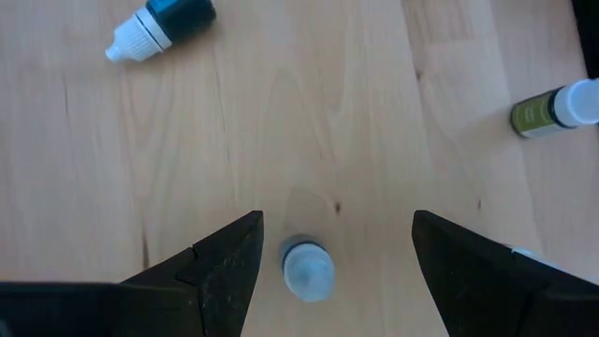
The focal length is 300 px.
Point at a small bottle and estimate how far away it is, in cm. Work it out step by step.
Position in the image: (307, 270)
Endpoints: (308, 240), (308, 301)
Apparent size = 301 - 240 = 61 px
Actual size ~ 2.2 cm
Distance = focal length * actual size / apparent size = 300 * 2.2 / 61 = 10.8 cm
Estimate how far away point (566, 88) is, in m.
0.128
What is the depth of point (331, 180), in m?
0.146
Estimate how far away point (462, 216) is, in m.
0.152
